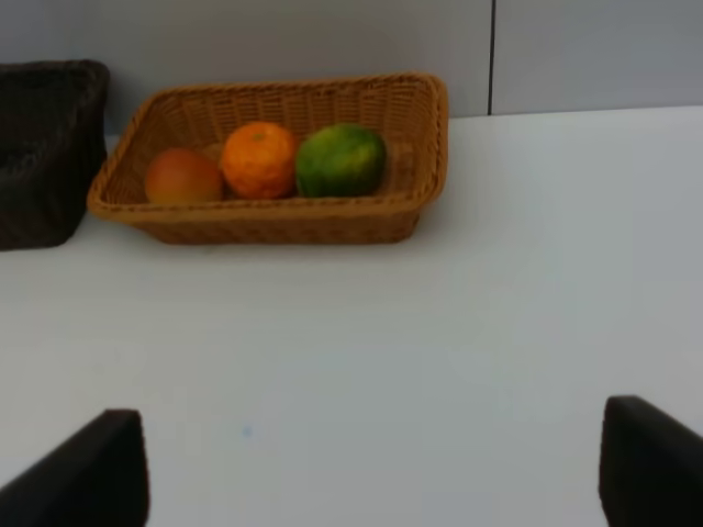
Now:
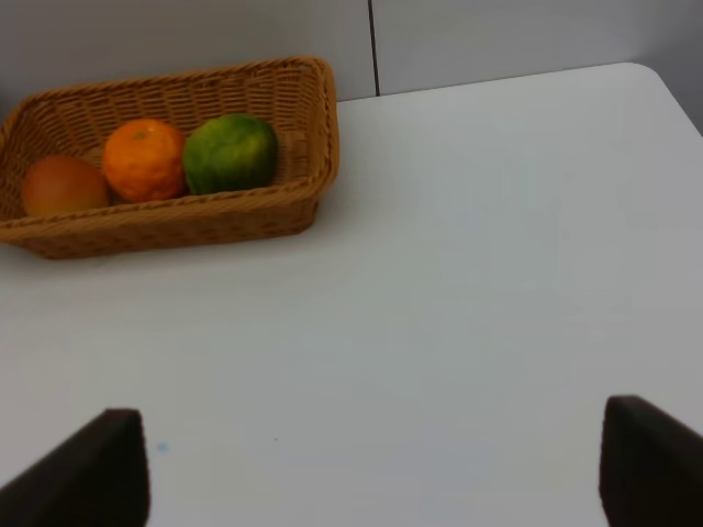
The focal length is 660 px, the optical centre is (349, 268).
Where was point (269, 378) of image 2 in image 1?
[355, 381]
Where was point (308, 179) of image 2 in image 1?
[413, 193]
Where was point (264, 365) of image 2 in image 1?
[351, 368]
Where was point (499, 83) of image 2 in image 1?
[617, 113]
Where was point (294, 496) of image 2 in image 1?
[369, 500]
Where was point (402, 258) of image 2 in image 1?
[498, 280]
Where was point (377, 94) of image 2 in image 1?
[489, 113]
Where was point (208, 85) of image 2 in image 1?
[325, 94]
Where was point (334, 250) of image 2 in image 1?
[430, 265]
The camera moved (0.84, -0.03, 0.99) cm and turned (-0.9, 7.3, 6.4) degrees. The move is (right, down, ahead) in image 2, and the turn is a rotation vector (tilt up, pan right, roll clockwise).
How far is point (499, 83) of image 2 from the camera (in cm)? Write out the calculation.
Match in image 1: (617, 113)
Lens distortion: small
Without the rotation = (617, 113) rotated by (0.9, -7.3, -6.4) degrees = (506, 85)
Shift in x = 506 − 499 = 7 px, too small to triangulate
Depth by eye ≈ 67.0 cm
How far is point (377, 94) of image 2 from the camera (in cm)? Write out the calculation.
Match in image 1: (489, 113)
Lens distortion: small
Without the rotation = (489, 113) rotated by (0.9, -7.3, -6.4) degrees = (385, 95)
Shift in x = 385 − 377 = 8 px, too small to triangulate
Depth by eye ≈ 68.0 cm
